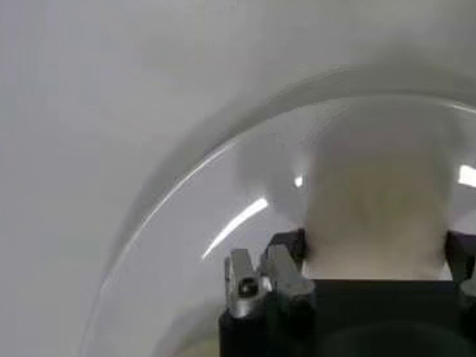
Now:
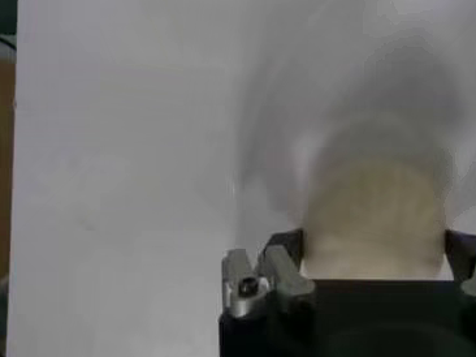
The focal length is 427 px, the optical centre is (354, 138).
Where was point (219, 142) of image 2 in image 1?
[79, 316]
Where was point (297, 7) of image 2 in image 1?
[157, 177]
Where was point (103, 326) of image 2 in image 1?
out of view
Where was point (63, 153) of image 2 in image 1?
out of view
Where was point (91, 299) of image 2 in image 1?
out of view
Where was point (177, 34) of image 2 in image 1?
[37, 208]
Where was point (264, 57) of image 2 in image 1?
[125, 228]
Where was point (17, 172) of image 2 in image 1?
out of view
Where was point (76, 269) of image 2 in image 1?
out of view
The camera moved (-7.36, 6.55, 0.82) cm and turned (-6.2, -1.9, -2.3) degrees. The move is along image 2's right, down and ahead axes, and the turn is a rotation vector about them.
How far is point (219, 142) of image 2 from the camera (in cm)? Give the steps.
In image 1: (79, 316)
Lens distortion: small
Without the rotation = (79, 316) rotated by (6.2, 1.9, 2.3) degrees = (102, 251)
Shift in x = 102 - 219 = -117 px
Pixels from centre = 102 - 354 = -252 px
Depth = (focal length · move right - pixels from centre · move ahead) / shift = (427 · (-7.36) - (-252) · 0.82) / (-117) = (-3142.72 - (-206.64)) / (-117) = -2936.08 / (-117) = 25.1 cm
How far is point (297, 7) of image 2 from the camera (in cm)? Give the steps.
In image 1: (157, 177)
Lens distortion: small
Without the rotation = (157, 177) rotated by (6.2, 1.9, 2.3) degrees = (174, 123)
Shift in x = 174 - 297 = -123 px
Pixels from centre = 174 - 354 = -180 px
Depth = (focal length · move right - pixels from centre · move ahead) / shift = (427 · (-7.36) - (-180) · 0.82) / (-123) = (-3142.72 - (-147.6)) / (-123) = -2995.12 / (-123) = 24.4 cm
